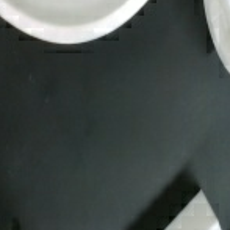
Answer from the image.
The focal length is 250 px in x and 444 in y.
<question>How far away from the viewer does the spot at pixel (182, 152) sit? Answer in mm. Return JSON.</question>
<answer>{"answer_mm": 198}</answer>
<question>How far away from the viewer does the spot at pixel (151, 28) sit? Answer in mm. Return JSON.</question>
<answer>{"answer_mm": 182}</answer>
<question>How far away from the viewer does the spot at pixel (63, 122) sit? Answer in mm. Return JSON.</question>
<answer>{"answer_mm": 188}</answer>
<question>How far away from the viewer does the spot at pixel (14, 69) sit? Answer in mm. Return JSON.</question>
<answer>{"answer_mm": 180}</answer>
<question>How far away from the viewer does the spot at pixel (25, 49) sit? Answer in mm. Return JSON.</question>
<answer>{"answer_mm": 179}</answer>
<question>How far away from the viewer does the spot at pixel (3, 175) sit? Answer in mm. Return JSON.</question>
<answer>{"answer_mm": 191}</answer>
